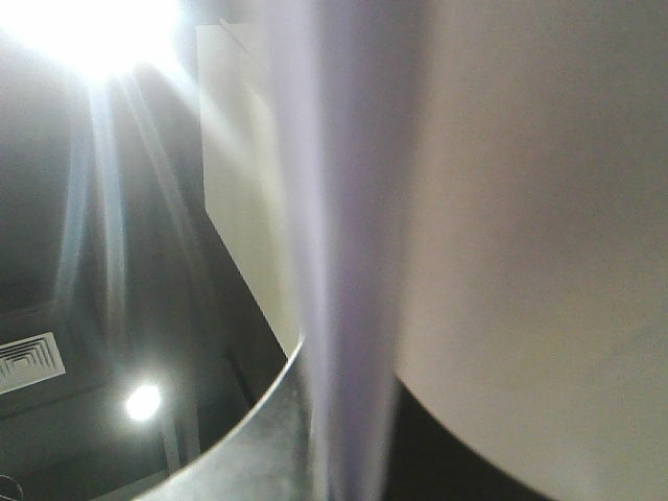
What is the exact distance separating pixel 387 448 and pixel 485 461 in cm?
1.4

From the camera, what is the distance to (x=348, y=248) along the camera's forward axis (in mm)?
210

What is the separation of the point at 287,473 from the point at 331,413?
4.7 centimetres

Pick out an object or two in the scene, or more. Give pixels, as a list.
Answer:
- paper (500, 209)

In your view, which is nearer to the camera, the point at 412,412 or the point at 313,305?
the point at 412,412

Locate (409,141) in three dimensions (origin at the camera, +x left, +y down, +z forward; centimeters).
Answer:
(-5.7, -6.9, 38.4)

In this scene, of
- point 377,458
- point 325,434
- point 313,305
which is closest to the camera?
point 377,458

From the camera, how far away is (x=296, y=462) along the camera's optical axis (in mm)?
68

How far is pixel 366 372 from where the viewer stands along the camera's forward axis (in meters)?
0.09

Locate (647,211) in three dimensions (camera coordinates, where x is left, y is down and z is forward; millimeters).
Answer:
(-148, -11, 246)

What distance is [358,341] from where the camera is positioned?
0.11 metres

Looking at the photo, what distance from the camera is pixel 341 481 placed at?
103 millimetres

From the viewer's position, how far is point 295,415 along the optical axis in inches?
3.18

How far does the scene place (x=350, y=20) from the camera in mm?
241

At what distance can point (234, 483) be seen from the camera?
0.204 ft

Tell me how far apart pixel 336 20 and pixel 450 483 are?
212 mm

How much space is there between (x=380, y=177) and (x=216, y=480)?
147mm

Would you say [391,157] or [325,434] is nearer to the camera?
[325,434]
